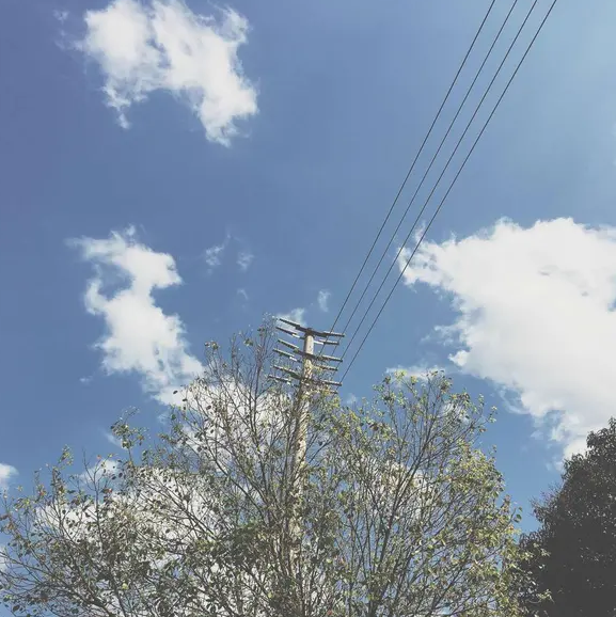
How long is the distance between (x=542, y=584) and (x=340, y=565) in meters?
13.2

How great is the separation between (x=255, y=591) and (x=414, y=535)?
2870 millimetres

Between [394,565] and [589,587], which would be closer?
[394,565]

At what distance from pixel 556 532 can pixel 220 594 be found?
15.6 meters

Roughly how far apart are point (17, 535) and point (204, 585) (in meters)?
3.57

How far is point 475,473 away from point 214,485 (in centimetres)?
484

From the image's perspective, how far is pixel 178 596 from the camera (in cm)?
891

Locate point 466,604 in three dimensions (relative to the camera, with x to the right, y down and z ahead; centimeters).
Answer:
(271, 511, 916)

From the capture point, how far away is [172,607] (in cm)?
887

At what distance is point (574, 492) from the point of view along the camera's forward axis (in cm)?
2015

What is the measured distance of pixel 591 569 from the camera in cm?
1785

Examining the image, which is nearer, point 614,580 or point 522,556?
point 522,556

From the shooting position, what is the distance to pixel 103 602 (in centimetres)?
902

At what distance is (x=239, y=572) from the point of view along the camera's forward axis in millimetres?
8892

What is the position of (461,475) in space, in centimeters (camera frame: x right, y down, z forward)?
(286, 314, 996)

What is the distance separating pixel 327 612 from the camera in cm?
864

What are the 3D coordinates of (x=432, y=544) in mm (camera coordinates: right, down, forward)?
(2139, 4071, 9140)

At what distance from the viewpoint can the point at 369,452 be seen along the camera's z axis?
34.4 ft

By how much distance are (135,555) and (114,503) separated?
1.07 metres

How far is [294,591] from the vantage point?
879 centimetres

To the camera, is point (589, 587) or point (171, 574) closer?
point (171, 574)
